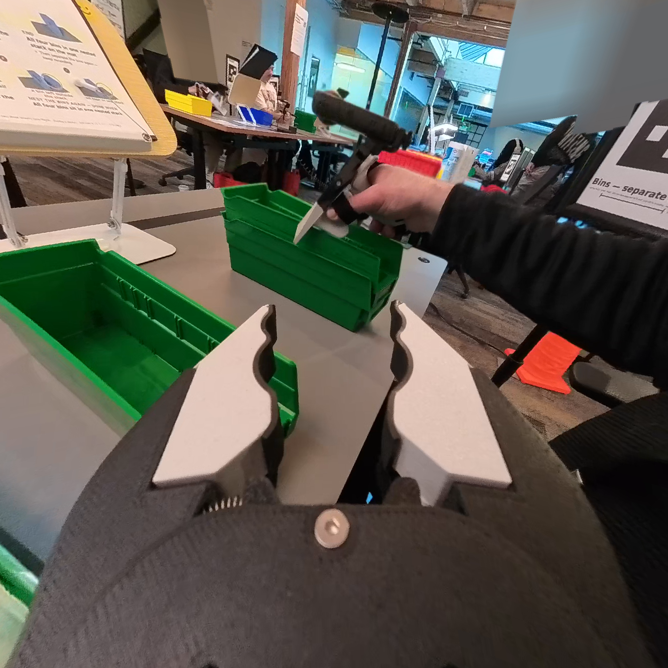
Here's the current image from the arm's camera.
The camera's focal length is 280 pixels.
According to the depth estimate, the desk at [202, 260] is 52.6 cm from the camera.
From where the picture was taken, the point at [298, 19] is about 352.8 cm away.
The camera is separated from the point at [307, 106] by 475.8 cm.
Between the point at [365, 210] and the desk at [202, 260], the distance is 33.0 cm.
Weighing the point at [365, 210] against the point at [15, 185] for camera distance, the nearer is the point at [365, 210].
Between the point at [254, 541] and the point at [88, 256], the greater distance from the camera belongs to the point at [88, 256].
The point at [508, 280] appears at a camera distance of 33.2 cm.
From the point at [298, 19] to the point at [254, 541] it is 531.7 cm.
